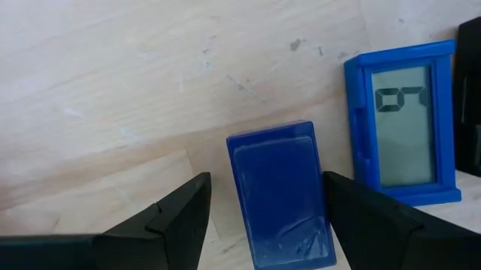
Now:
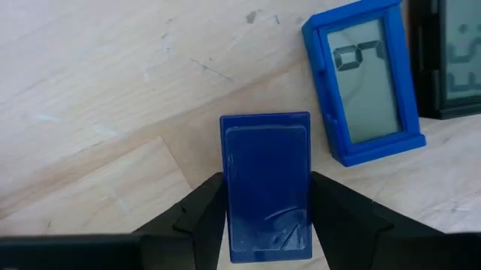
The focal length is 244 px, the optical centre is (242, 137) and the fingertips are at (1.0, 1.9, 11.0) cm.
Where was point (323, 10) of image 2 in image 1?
[371, 50]
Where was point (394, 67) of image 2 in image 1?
[436, 116]
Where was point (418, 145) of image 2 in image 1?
[453, 199]
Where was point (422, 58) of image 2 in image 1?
[464, 111]
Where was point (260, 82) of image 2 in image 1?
[293, 110]
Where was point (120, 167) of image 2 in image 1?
[140, 173]
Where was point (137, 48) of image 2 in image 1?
[177, 59]
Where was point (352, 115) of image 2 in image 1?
[385, 158]
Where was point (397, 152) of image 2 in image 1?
[428, 203]
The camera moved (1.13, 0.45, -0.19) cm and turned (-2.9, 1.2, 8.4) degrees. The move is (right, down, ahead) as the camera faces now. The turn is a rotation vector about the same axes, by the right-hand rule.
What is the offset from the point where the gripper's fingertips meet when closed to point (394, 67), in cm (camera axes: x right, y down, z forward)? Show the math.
In image 1: (436, 116)
Lens distortion: small
With the camera's turn undone = (436, 116) rotated by (2.9, -1.2, -8.4) degrees = (423, 76)
Disparity in x = 423 - 394 = 29 px
Pixels from centre = 423 - 242 = 181 px
Depth = (focal length * move right - pixels from centre * move ahead) / disparity = (244 * 1.13 - 181 * (-0.19)) / 29 = (275.72 - (-34.39)) / 29 = 310.11 / 29 = 10.7 cm
Right of the camera = (x - centre x) * depth / focal length = (394 - 242) * 10.7 / 244 = 6.7 cm
Down from the camera = (y - centre y) * depth / focal length = (67 - 137) * 10.7 / 244 = -3.1 cm
Offset = (right, down, depth) - fingertips = (6.7, -3.1, 10.7) - (1.0, 1.9, 11.0) = (5.7, -5.0, -0.3) cm
Would closing now pinch that exact spot? no
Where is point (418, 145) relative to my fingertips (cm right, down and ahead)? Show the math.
In image 1: (453, 199)
Lens distortion: small
With the camera's turn undone = (453, 199) rotated by (2.9, -1.2, -8.4) degrees = (448, 155)
Disparity in x = 448 - 418 = 30 px
Pixels from centre = 448 - 242 = 206 px
Depth = (focal length * move right - pixels from centre * move ahead) / disparity = (244 * 1.13 - 206 * (-0.19)) / 30 = (275.72 - (-39.14)) / 30 = 314.86 / 30 = 10.5 cm
Right of the camera = (x - centre x) * depth / focal length = (418 - 242) * 10.5 / 244 = 7.6 cm
Down from the camera = (y - centre y) * depth / focal length = (145 - 137) * 10.5 / 244 = 0.3 cm
Offset = (right, down, depth) - fingertips = (7.6, 0.3, 10.5) - (1.0, 1.9, 11.0) = (6.6, -1.6, -0.5) cm
Would closing now pinch that exact spot? no
